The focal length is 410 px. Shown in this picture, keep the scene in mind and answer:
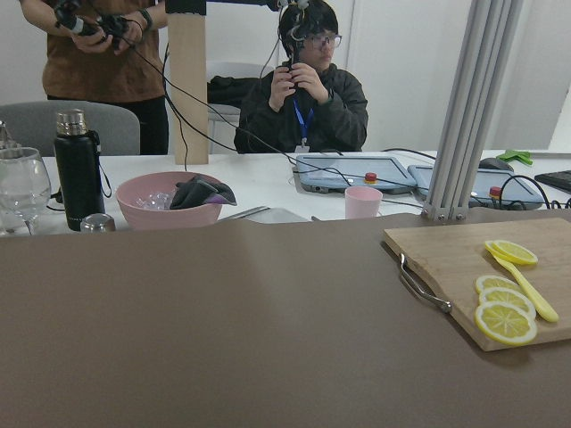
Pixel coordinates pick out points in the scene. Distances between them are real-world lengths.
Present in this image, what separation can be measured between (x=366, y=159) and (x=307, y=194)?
0.293 metres

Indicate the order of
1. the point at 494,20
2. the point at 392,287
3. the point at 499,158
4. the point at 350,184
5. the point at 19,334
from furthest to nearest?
the point at 499,158 → the point at 350,184 → the point at 494,20 → the point at 392,287 → the point at 19,334

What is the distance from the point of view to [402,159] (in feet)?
4.369

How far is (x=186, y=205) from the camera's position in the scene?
2.342ft

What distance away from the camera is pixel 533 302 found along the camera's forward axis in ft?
1.493

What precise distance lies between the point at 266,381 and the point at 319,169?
2.648 ft

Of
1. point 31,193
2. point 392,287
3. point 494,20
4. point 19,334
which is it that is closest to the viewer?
point 19,334

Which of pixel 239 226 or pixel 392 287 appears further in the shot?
pixel 239 226

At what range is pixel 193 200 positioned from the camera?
71.5 cm

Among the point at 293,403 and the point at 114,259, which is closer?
the point at 293,403

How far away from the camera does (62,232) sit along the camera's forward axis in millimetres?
788

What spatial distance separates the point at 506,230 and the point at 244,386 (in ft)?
1.574

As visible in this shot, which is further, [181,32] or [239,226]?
[181,32]

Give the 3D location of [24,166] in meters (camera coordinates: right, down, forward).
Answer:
(-0.383, -0.074, 0.606)

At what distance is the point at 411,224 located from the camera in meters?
0.666

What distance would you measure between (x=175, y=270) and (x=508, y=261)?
42.5 centimetres

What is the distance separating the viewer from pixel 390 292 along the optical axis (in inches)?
19.81

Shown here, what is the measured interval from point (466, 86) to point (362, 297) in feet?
1.131

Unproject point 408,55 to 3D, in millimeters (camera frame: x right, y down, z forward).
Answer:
(774, -1021, 2632)

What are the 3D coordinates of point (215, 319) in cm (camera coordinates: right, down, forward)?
(-7.5, 11.0, 44.2)

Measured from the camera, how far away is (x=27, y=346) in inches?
15.44

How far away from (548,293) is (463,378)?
18.7 cm

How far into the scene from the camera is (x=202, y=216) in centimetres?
71.2
